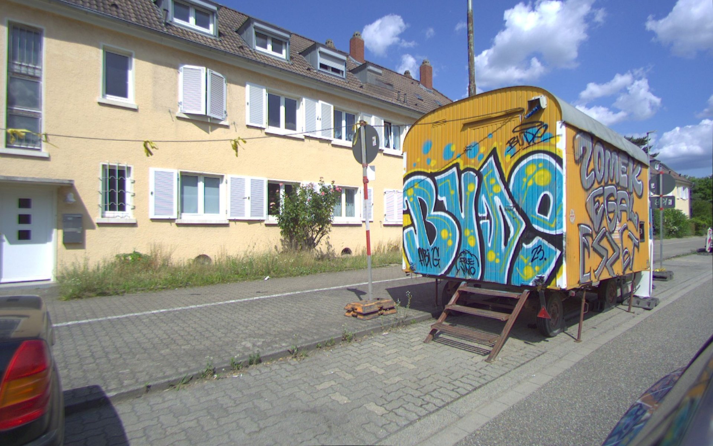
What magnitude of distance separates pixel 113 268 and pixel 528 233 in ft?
30.7

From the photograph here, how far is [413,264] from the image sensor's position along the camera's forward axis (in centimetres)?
571

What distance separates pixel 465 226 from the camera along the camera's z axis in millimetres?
5082

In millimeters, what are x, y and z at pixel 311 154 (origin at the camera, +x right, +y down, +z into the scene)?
(-1435, -2226, 13226)

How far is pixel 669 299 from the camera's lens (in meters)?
7.34

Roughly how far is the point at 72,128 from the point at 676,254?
22754mm

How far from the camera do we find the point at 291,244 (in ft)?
41.5

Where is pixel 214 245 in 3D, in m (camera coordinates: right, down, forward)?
(-4.08, 0.77, 10.97)

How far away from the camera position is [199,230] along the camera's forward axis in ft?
35.1

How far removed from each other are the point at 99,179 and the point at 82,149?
2.52ft

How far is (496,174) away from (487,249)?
0.94 meters

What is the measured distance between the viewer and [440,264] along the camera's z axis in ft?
17.7

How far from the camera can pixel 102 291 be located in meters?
6.96

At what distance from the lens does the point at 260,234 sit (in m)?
11.9

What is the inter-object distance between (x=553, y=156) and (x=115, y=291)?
25.3 ft

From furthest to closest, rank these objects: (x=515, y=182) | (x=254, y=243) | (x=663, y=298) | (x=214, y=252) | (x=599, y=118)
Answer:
(x=254, y=243), (x=214, y=252), (x=663, y=298), (x=599, y=118), (x=515, y=182)

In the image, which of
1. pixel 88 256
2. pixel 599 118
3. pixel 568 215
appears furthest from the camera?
pixel 88 256

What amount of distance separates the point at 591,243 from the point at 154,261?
9.23 meters

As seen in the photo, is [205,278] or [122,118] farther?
[122,118]

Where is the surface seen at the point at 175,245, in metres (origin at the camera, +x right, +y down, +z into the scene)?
(-4.90, 0.70, 10.28)

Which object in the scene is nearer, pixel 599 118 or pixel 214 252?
pixel 599 118

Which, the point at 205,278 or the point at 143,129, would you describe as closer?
the point at 205,278

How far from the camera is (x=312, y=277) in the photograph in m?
9.43
